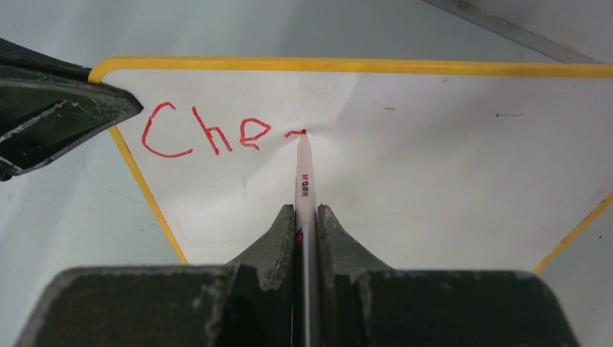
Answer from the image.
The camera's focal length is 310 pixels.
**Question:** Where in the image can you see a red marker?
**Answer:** column 303, row 177

